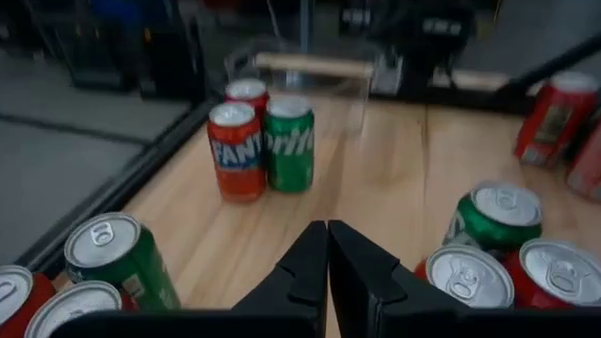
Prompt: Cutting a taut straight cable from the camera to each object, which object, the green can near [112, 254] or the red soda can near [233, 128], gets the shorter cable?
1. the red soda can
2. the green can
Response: 2.

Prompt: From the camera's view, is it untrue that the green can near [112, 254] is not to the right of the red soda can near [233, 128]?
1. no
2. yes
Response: 1.

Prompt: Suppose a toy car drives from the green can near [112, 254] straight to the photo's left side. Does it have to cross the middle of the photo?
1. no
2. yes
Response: 1.

